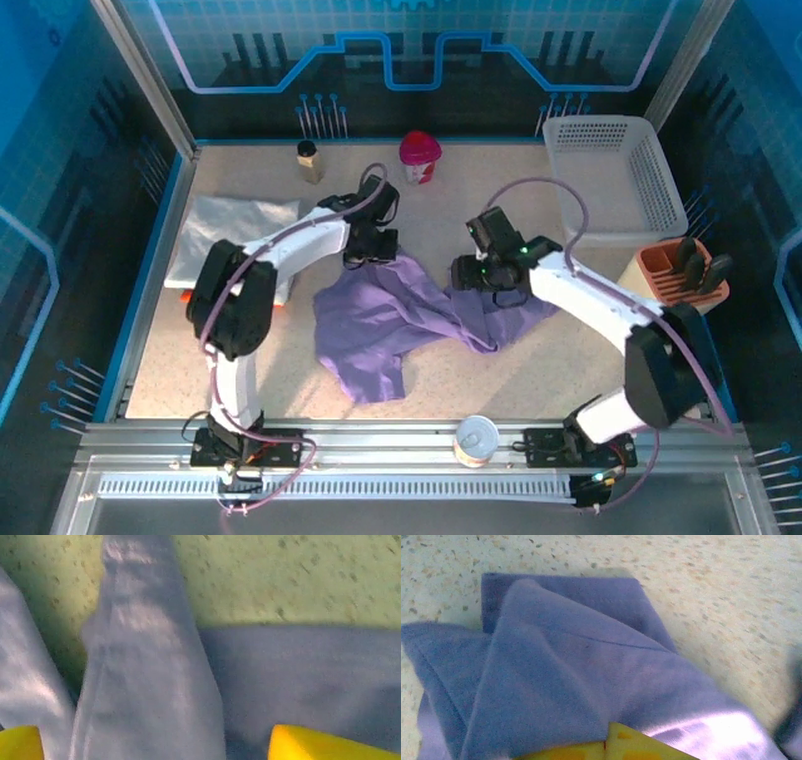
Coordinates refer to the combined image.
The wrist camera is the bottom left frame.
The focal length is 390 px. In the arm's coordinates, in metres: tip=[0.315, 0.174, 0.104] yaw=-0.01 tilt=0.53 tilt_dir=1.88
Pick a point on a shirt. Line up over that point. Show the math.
Shirt: pixel (143, 706)
Where the gripper would land: (182, 694)
Gap right in the image: about -0.017 m
Gap up in the image: about -0.005 m
Image right, in the arm's axes = (cos(yaw), sin(yaw)) = (cos(-0.01), sin(-0.01)) = (1.000, -0.010)
Image up, in the arm's axes = (-sin(yaw), cos(yaw)) = (0.010, 1.000)
Move = gap right * image right + gap up * image up = -0.017 * (1.000, -0.010) + (-0.005) * (0.010, 1.000) = (-0.017, -0.005) m
Goal = tip + move = (0.315, 0.174) + (-0.017, -0.005) = (0.298, 0.169) m
Length of the move = sqrt((-0.017)^2 + (-0.005)^2) = 0.018 m
Already lined up (within 0.02 m)? 0.018 < 0.02, so yes
